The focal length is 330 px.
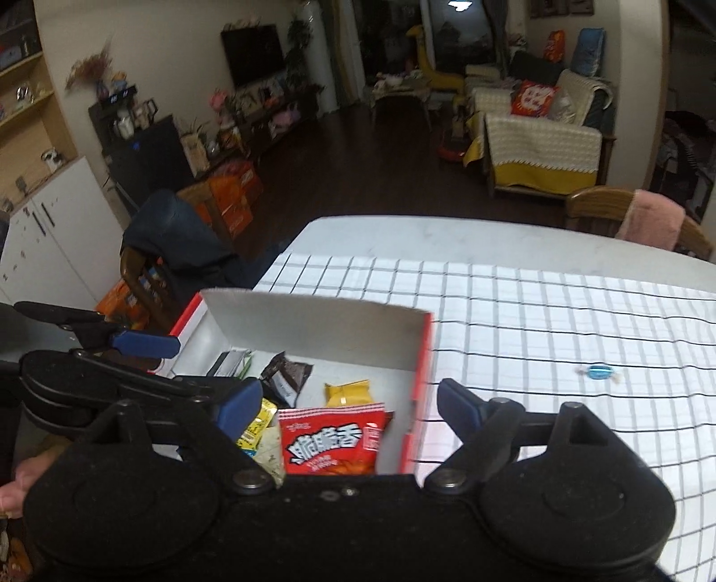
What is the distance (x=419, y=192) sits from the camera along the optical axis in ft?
6.72

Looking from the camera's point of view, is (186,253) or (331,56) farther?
(331,56)

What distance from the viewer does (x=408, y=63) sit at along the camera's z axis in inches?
136.90

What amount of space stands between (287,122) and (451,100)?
81.13 inches

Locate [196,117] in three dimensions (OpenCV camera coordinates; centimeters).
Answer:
(-134.5, -162.0, 231.5)

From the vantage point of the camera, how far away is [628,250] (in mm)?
459

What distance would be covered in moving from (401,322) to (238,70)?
355.8cm

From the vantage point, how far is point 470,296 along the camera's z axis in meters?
0.45

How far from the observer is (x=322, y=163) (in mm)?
2652

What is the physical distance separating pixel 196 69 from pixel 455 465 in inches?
128.05

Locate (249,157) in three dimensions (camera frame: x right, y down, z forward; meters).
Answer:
(-0.901, -1.288, 2.612)

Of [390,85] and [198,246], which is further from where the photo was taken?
[390,85]

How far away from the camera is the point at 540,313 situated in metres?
0.41

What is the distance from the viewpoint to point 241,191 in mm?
2030

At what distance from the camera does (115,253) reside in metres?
1.56

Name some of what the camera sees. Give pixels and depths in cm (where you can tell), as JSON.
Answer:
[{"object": "yellow pack", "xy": [347, 392], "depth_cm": 34.8}, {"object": "red bag", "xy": [331, 442], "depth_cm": 26.5}, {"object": "blue wrapped candy", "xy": [600, 371], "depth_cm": 32.3}, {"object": "pink cloth", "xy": [645, 220]}, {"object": "dark brown pack", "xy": [286, 376], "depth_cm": 36.1}, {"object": "small yellow sachet", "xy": [257, 425]}]

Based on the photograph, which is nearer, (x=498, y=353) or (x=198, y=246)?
(x=498, y=353)

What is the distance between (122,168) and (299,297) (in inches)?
81.05
